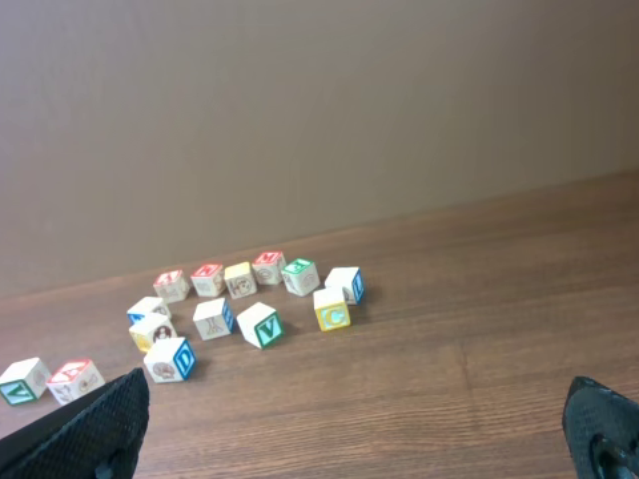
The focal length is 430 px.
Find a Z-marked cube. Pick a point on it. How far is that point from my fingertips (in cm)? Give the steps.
Where the fingertips would meet: pixel (355, 396), depth ≈ 9.5 cm
Z-marked cube: pixel (21, 383), depth ≈ 41.9 cm
Ahead = object depth − fingertip depth = 41.9 − 9.5 = 32.4 cm
Right of the fingertips ≈ -32.8 cm
Down from the fingertips ≈ 10.8 cm
Total distance = √(ahead² + right² + down²) = √(32.4² + (-32.8)² + 10.8²) = 47.4 cm
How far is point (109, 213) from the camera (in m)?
0.622
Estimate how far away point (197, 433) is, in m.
0.340
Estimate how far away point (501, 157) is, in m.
0.593
